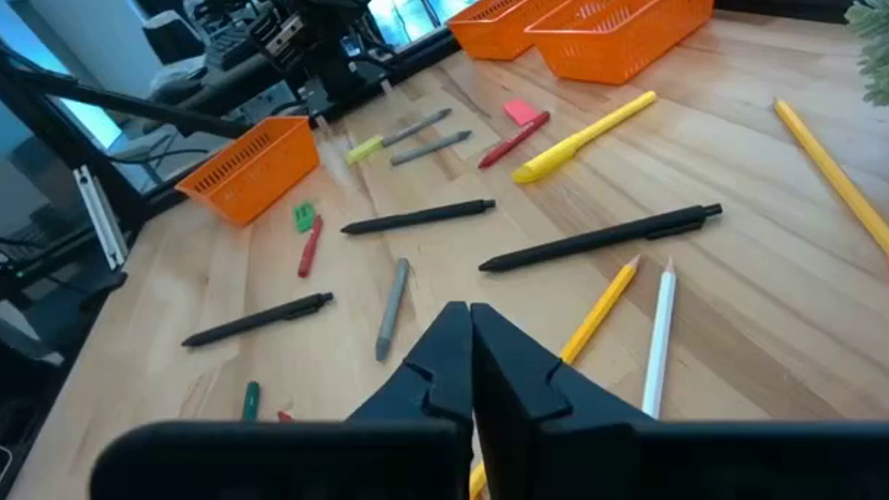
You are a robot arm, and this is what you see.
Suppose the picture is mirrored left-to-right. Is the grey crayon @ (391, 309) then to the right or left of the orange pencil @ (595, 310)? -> right
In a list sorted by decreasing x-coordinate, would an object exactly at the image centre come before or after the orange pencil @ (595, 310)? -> after
